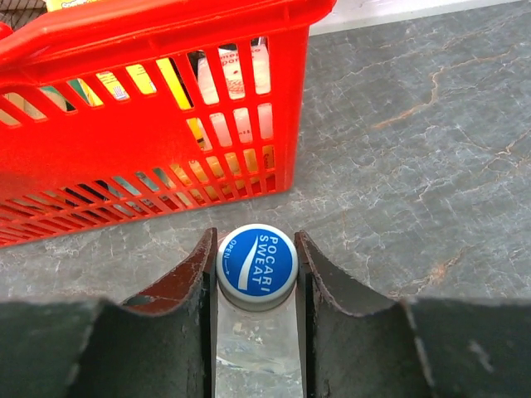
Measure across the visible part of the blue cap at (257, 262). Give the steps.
True span: about 3.1 cm
Edge pixels: (257, 224), (257, 310)
Span in the image = 310 - 224 = 86 px
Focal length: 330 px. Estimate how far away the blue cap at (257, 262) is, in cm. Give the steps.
Depth = focal length * true span / span in the image = 330 * 3.1 / 86 = 11.9 cm
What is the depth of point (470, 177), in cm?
32.5
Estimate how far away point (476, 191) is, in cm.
31.7
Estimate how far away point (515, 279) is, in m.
0.279
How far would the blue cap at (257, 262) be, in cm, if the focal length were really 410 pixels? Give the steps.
Depth = focal length * true span / span in the image = 410 * 3.1 / 86 = 14.8 cm
